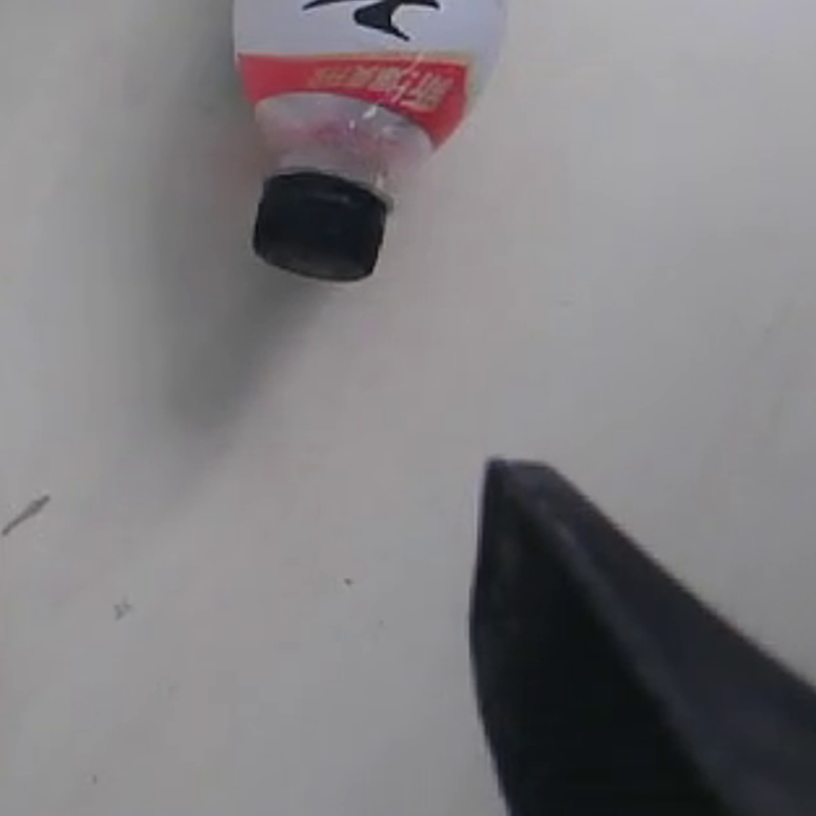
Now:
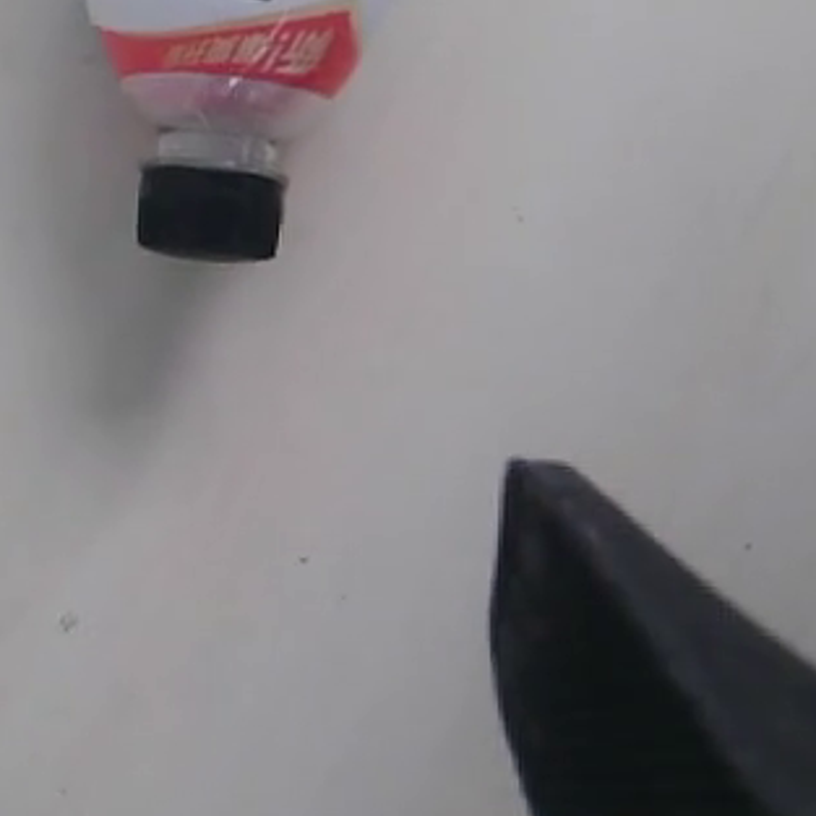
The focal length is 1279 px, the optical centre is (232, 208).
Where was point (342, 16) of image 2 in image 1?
[461, 70]
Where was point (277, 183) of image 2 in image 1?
[383, 206]
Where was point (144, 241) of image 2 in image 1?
[257, 244]
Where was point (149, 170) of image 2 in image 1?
[273, 179]
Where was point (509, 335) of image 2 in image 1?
[550, 403]
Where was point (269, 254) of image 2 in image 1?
[367, 273]
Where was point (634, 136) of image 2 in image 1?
[670, 248]
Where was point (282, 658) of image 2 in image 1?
[316, 676]
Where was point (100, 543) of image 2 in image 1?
[159, 539]
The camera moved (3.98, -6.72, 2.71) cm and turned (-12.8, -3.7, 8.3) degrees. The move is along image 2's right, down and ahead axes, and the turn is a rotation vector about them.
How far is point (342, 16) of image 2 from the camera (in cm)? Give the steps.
Match in image 1: (461, 70)
Lens distortion: small
With the camera's turn undone = (461, 70) rotated by (12.8, 3.7, -8.3) degrees = (517, -276)
Shift in y = -276 - 16 = -292 px
Pixels from centre = -276 - 208 = -484 px
Depth = (focal length · move down - pixels from centre · move ahead) / shift = (1279 · (-6.72) - (-484) · 2.71) / (-292) = (-8594.88 - (-1311.64)) / (-292) = -7283.24 / (-292) = 24.9 cm
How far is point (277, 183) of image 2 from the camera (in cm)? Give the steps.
Match in image 1: (383, 206)
Lens distortion: small
With the camera's turn undone = (383, 206) rotated by (12.8, 3.7, -8.3) degrees = (450, -114)
Shift in y = -114 - 183 = -297 px
Pixels from centre = -114 - 208 = -322 px
Depth = (focal length · move down - pixels from centre · move ahead) / shift = (1279 · (-6.72) - (-322) · 2.71) / (-297) = (-8594.88 - (-872.62)) / (-297) = -7722.26 / (-297) = 26.0 cm
